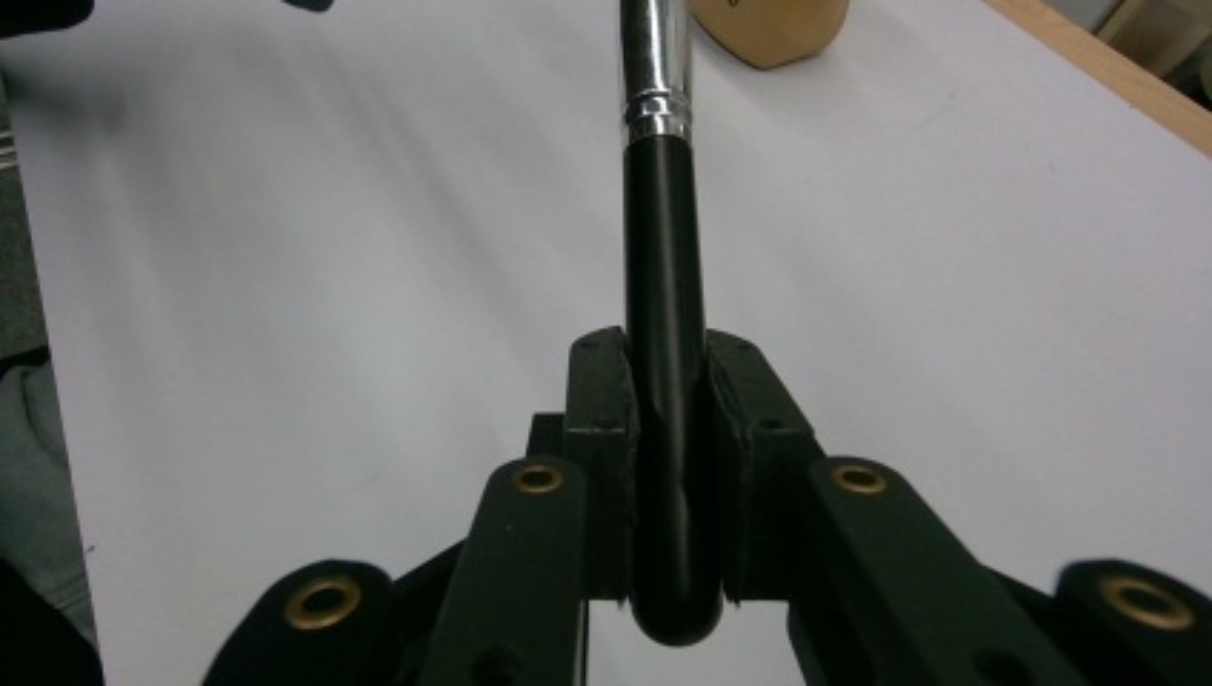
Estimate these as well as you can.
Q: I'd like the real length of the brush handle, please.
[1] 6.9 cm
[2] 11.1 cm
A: 1
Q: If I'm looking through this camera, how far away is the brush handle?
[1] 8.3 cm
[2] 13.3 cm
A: 1
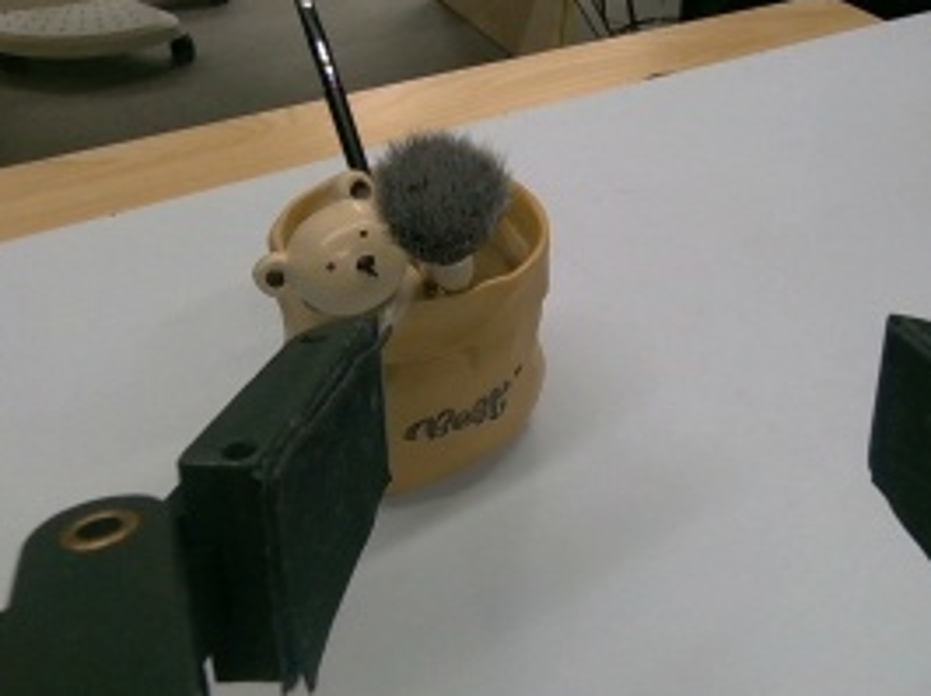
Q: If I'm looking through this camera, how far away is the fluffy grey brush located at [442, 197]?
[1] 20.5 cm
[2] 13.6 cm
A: 2
